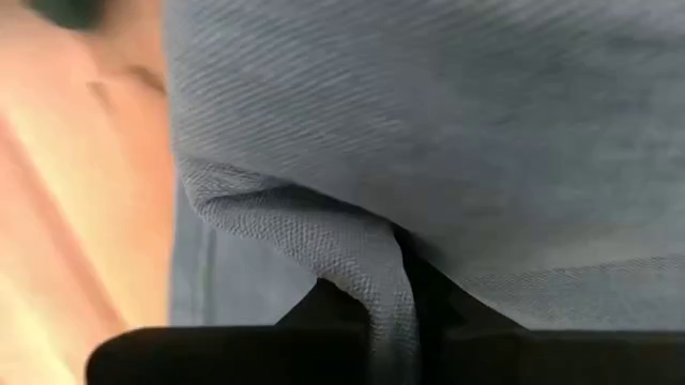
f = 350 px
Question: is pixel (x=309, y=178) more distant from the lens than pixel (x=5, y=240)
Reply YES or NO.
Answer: NO

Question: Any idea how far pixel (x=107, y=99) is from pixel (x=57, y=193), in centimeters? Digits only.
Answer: 5

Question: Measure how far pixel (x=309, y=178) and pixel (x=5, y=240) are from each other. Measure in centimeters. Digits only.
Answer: 18

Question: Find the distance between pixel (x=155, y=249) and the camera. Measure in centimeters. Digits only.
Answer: 18

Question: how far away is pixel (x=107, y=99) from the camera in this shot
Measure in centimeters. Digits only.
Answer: 16

